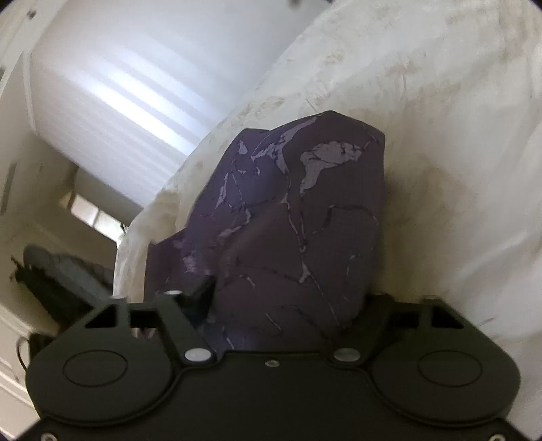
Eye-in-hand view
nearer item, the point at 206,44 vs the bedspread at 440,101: The bedspread at 440,101.
